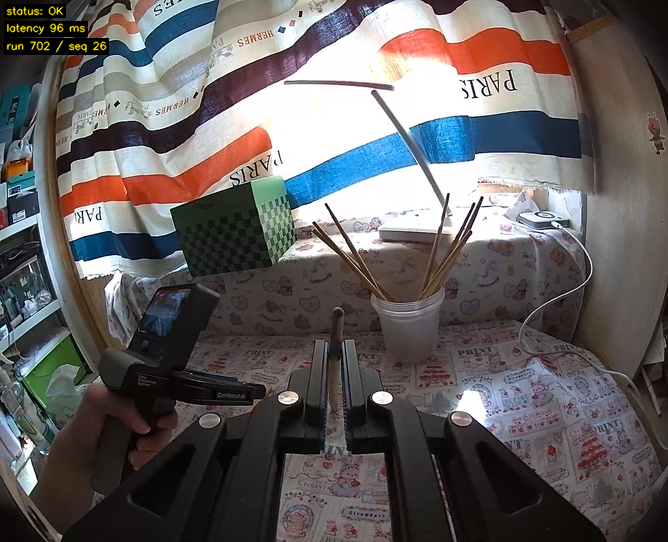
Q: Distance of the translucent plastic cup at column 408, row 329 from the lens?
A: about 0.306 m
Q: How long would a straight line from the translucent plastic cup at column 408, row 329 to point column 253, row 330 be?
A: about 0.299 m
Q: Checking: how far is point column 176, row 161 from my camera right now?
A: about 0.395 m
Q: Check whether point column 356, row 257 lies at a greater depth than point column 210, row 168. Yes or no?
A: no
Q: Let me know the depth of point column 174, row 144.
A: about 0.395 m
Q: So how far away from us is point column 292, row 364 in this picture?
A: about 0.369 m
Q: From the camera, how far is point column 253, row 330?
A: about 0.470 m
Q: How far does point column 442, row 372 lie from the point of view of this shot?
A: about 0.301 m
